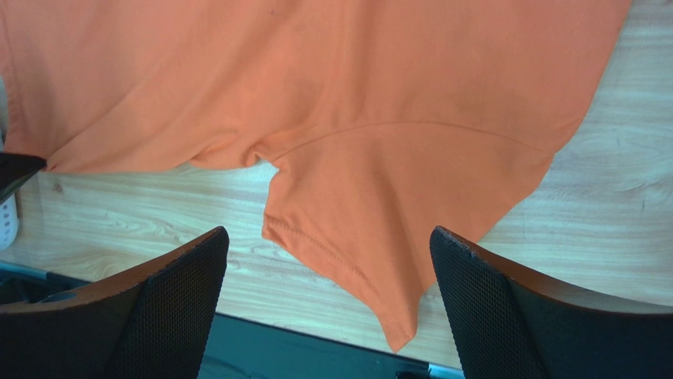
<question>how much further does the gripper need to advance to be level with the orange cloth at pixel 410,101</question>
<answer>11.9 cm</answer>
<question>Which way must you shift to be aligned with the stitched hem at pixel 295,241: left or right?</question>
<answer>Left</answer>
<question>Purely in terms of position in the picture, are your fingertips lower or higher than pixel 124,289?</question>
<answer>Higher</answer>
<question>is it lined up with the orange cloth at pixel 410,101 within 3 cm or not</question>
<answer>No</answer>
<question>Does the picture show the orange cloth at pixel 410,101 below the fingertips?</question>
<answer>No</answer>
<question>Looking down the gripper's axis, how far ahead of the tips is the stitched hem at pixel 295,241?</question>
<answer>7.1 cm</answer>
